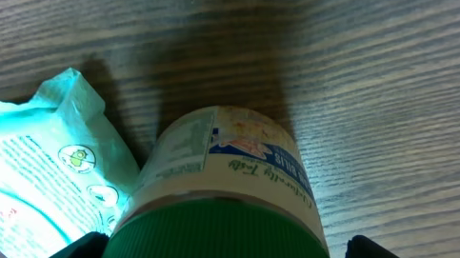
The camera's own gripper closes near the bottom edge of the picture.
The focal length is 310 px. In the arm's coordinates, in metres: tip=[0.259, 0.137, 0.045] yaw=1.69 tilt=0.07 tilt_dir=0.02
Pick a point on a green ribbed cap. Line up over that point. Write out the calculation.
Green ribbed cap: pixel (210, 252)
Where the gripper would land: (231, 157)
Error right in the picture: about -0.003 m
Error up in the picture: about 0.025 m, after correcting for the viewing angle (in raw pixels, the point is below the landing spot)
Picture right, in the arm's axes = (cos(yaw), sin(yaw)) = (cos(1.69), sin(1.69)) = (-0.119, 0.993)
Picture up, in the arm's axes = (-sin(yaw), cos(yaw)) = (-0.993, -0.119)
Move = error right * picture right + error up * picture up = -0.003 * (-0.119, 0.993) + 0.025 * (-0.993, -0.119) = (-0.024, -0.006) m
Target = tip + move = (0.259, 0.137) + (-0.024, -0.006) = (0.235, 0.131) m
Distance to move = sqrt((-0.024)^2 + (-0.006)^2) = 0.025 m
Lined up before moving (within 0.02 m)? 0.025 >= 0.02, so no
